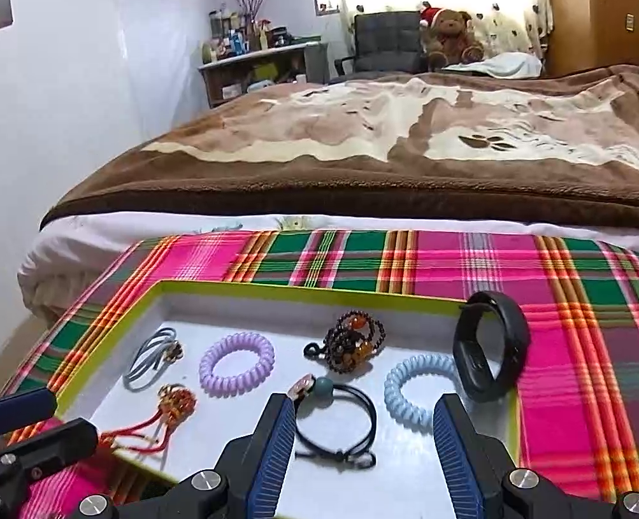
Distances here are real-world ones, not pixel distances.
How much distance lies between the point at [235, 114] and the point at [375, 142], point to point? Straight line: 0.566 m.
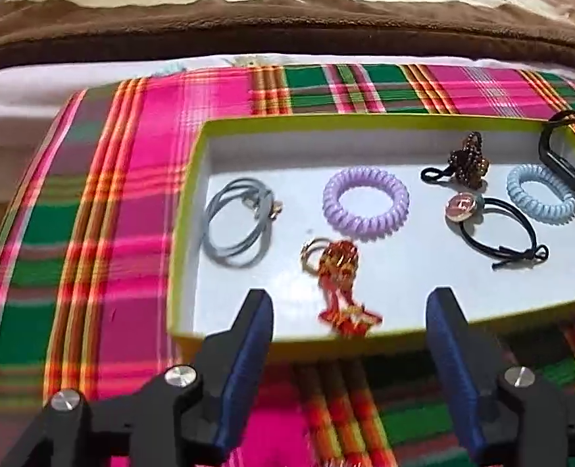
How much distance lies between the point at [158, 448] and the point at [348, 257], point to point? Straight line: 0.157 m.
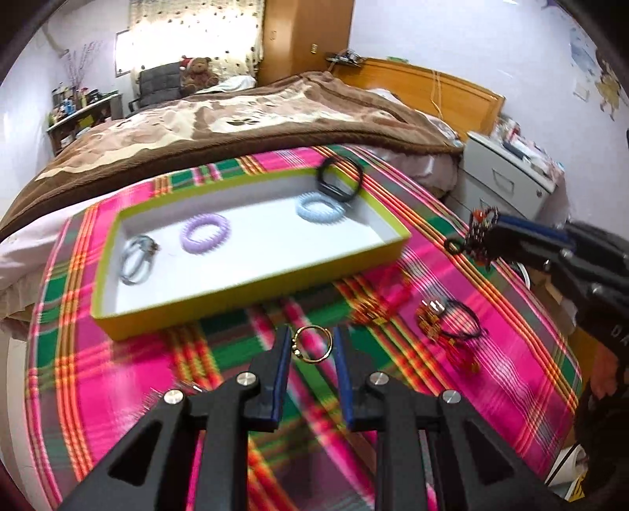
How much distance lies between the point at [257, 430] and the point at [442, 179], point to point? Straight line: 0.946 m.
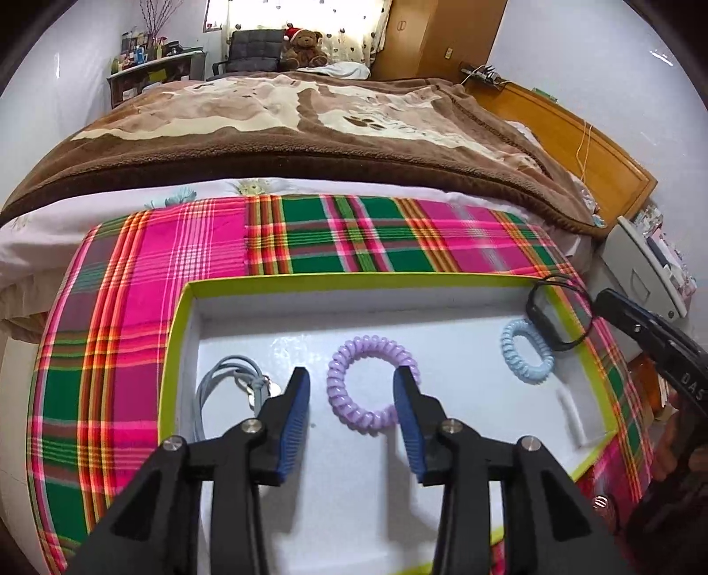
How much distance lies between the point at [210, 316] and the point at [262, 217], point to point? Straight line: 0.106 m.
